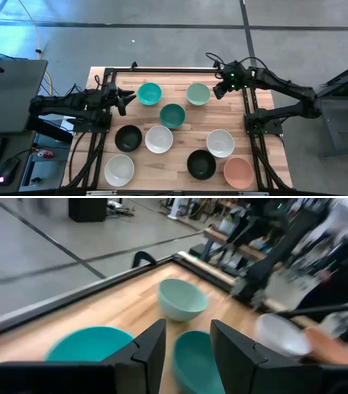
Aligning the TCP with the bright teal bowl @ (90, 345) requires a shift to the left.
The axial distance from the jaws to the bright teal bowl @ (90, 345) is 6.5in.
